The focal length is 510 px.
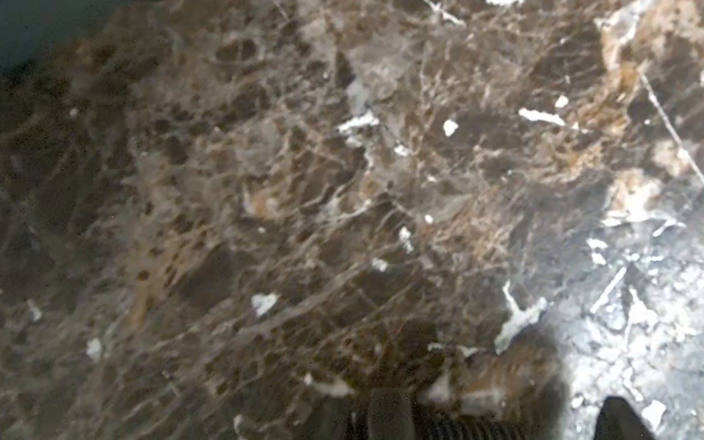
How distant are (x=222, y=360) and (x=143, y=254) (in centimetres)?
2.6

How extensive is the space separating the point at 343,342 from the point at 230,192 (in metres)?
0.038

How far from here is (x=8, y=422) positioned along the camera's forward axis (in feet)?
0.410

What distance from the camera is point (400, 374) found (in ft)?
0.375

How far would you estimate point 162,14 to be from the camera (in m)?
0.115

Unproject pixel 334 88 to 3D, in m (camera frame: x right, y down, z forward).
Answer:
(-0.003, -0.027, 0.112)

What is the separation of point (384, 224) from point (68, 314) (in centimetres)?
6.5

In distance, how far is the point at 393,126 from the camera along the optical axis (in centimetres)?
11.1

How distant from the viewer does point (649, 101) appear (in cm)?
10.3

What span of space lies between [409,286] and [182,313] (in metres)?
0.046

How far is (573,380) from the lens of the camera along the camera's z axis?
11.0 cm

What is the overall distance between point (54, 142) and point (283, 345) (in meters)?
0.061

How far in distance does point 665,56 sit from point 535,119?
34mm

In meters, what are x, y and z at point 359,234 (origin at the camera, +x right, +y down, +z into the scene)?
(0.003, 0.003, 0.113)

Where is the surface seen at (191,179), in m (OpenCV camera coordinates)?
(-0.032, -0.009, 0.117)

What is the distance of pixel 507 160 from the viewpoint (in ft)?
0.354

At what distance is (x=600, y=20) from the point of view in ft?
0.337

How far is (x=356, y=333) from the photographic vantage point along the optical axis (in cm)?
11.5
